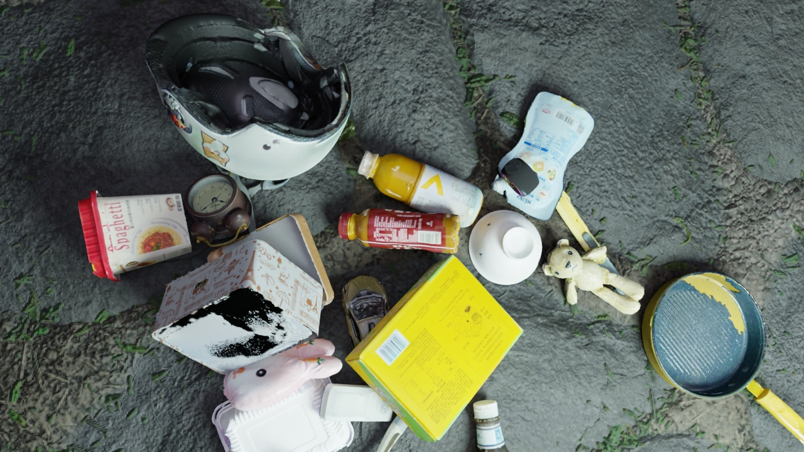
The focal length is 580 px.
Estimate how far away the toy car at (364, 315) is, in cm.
84.6
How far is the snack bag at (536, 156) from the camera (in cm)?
91.5
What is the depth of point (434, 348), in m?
0.777
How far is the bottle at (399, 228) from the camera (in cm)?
84.2
